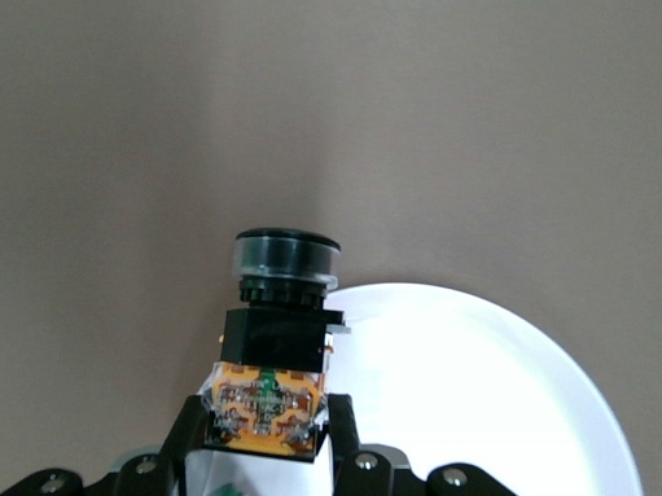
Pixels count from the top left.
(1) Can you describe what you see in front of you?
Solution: A push-button switch with a round black top and an orange block behind clear plastic stands between my black gripper fingers. Behind it on the right is a bright white round object that looks like a plate, with a bit of something teal at the bottom edge of the view. The background is a plain grey-brown surface.
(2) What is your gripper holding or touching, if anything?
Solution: A black and orange push-button switch
(3) How far from the camera would you say the point at (x=258, y=189) is in cm?
Solution: 22.1
(4) What is the depth value of the point at (x=12, y=395) in cm?
Solution: 20.8
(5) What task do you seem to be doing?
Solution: I seem to be moving a push-button switch to or from a white plate-like object.
